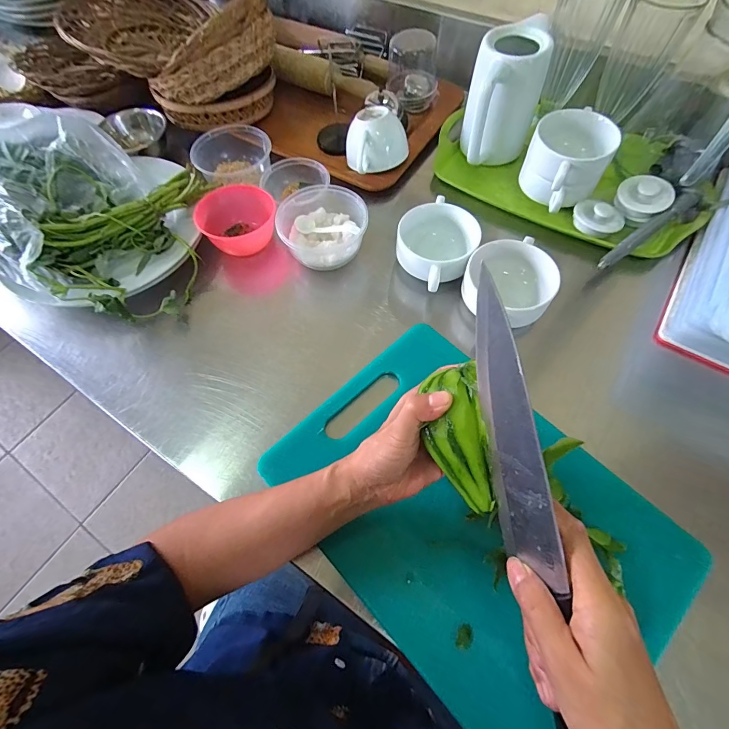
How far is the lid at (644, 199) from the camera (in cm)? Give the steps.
Edge pixels: (613, 199), (675, 199)
Actual span ≈ 7.9 cm
Apparent span = 675 - 613 = 62 px
Focal length ≈ 370 px
Distance from the camera = focal length * actual span / apparent span = 370 * 7.9 / 62 = 47.1 cm
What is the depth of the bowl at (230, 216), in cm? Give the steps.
Edge pixels: (192, 219), (275, 219)
Actual span ≈ 11.2 cm
Apparent span = 275 - 192 = 83 px
Distance from the camera = focal length * actual span / apparent span = 370 * 11.2 / 83 = 49.9 cm
